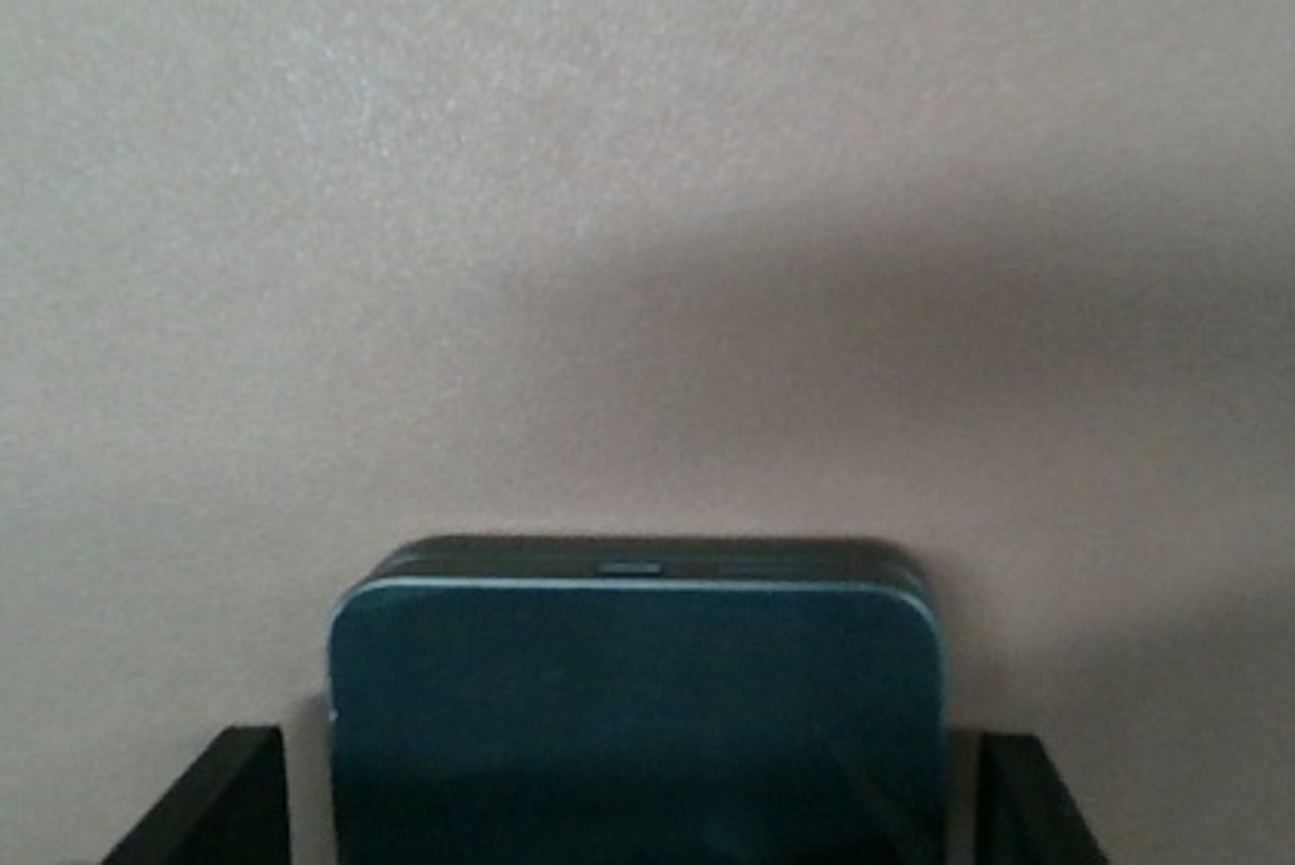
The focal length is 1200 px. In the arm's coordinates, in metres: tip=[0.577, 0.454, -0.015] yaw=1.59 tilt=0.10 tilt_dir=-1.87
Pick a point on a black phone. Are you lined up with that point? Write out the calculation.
Black phone: at (632, 774)
Where the gripper would land: (643, 764)
Offset right in the image ≈ 0.003 m
Offset up in the image ≈ 0.011 m
Image right, in the arm's axes = (cos(yaw), sin(yaw)) = (cos(1.59), sin(1.59)) = (-0.019, 1.000)
Image up, in the arm's axes = (-sin(yaw), cos(yaw)) = (-1.000, -0.019)
Move = offset right × image right + offset up × image up = 0.003 × (-0.019, 1.000) + 0.011 × (-1.000, -0.019) = (-0.011, 0.003) m
Goal = tip + move = (0.577, 0.454) + (-0.011, 0.003) = (0.566, 0.457) m
Length of the move = √((-0.011)² + 0.003²) = 0.011 m
Lined up (within 0.02 m)? 0.011 < 0.02, so yes
